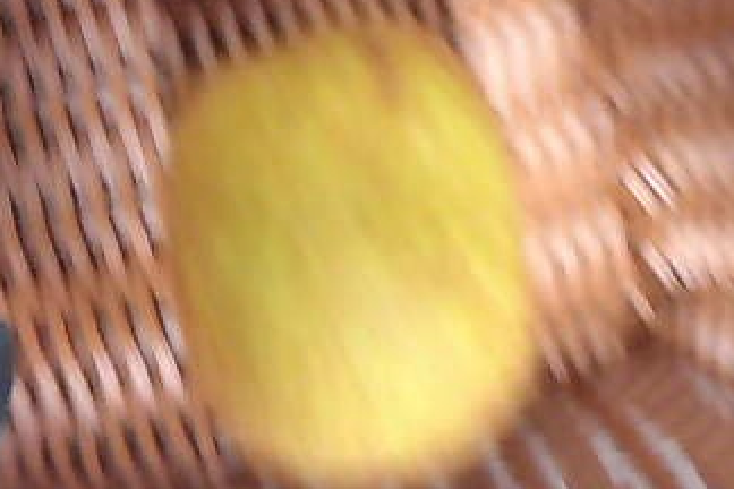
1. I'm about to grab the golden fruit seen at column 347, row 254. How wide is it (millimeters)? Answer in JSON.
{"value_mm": 53}
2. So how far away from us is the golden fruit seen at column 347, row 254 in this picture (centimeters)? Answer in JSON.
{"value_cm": 14}
